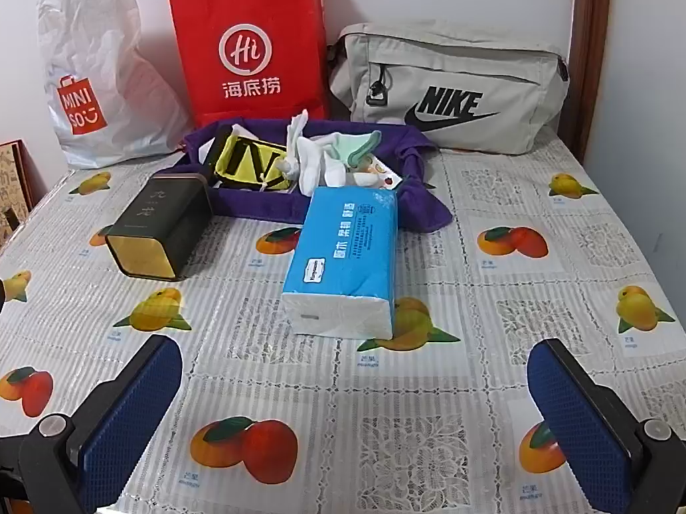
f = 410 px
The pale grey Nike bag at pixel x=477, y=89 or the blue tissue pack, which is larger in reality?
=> The pale grey Nike bag.
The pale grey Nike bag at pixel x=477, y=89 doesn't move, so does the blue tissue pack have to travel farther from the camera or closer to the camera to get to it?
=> Farther.
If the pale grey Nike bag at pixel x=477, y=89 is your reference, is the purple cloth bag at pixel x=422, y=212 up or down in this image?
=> Down.
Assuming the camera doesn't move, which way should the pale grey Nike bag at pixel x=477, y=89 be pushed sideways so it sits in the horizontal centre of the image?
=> Left.
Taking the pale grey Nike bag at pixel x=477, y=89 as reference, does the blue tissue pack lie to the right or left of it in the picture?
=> Left.
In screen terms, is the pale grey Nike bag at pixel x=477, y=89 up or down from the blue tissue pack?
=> Up.
